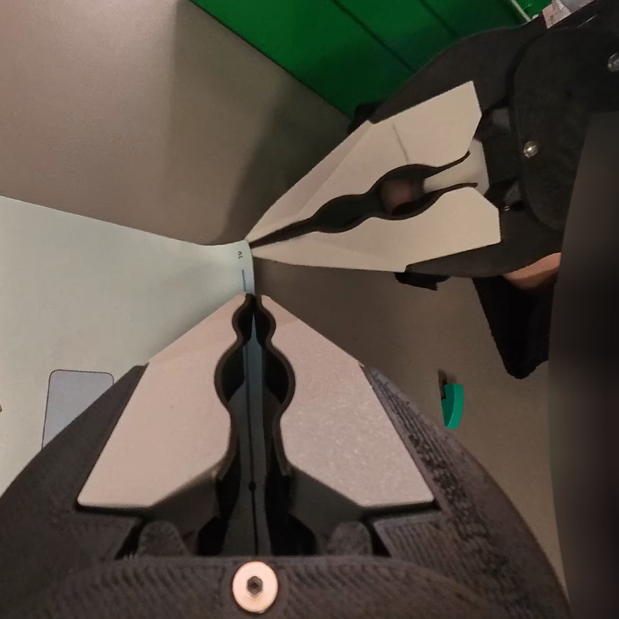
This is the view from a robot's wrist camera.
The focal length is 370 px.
Operator: So how much further back is point (317, 39) than point (84, 389), then? A rough figure will do.
Robot: 11cm.
Operator: So how much further back is point (227, 536) than point (192, 385), then? A rough figure will do.
Robot: 4cm.
Operator: So how much further back is point (134, 59) than point (35, 414), then? A rough figure will do.
Robot: 7cm.
Operator: Checking: how far is point (212, 212) from my camera right now? A rough figure will do.
Robot: 17cm.
Operator: How far from point (192, 385) is point (212, 212)? A rough figure will do.
Robot: 11cm.
